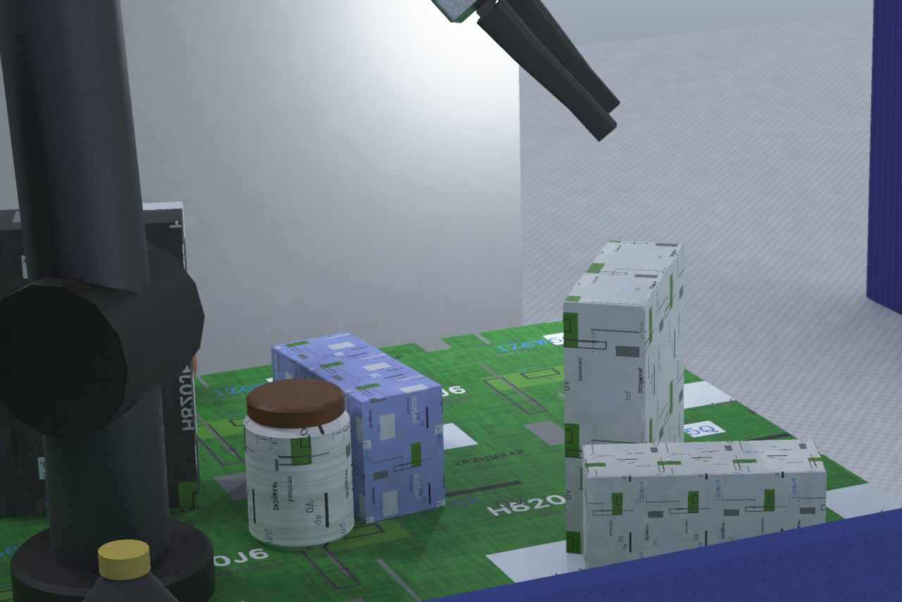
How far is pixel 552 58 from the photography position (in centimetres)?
143.0

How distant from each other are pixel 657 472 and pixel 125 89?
43.3 centimetres

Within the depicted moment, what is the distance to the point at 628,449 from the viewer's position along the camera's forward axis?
5.519 feet

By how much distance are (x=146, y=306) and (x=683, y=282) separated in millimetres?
434

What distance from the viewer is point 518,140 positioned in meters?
2.446

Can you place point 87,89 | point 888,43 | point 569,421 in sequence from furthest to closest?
point 888,43 > point 569,421 > point 87,89

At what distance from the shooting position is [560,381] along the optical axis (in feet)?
6.960

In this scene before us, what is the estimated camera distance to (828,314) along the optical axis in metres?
4.489

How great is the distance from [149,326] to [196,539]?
0.588 ft

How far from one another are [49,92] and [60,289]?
12.7cm

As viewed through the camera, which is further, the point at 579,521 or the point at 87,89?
the point at 579,521

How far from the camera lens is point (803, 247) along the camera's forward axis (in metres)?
4.906

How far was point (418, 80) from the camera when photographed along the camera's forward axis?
2387mm

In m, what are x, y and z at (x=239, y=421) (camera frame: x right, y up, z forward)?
(-0.176, -0.100, 2.046)

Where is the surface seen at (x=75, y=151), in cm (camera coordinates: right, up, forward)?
(-24.2, 9.6, 157.7)

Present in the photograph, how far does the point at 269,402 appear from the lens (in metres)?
1.761

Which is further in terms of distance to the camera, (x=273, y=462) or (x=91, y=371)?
(x=273, y=462)
